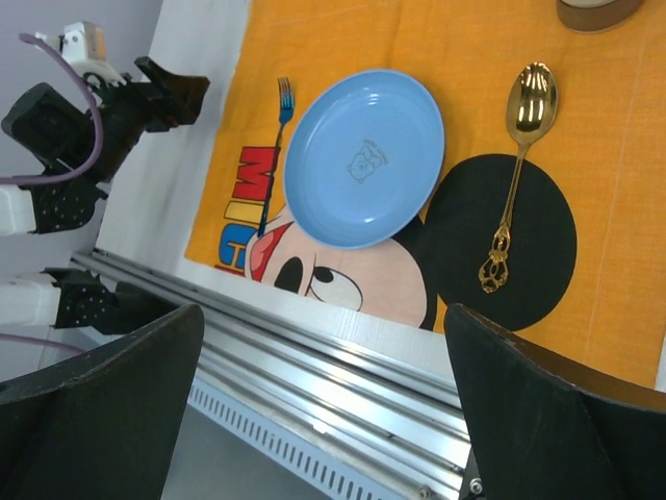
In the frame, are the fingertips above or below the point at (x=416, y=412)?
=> above
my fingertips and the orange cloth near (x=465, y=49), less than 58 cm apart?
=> yes
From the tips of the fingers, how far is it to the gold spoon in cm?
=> 31.1 cm
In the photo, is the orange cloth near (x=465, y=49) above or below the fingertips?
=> above
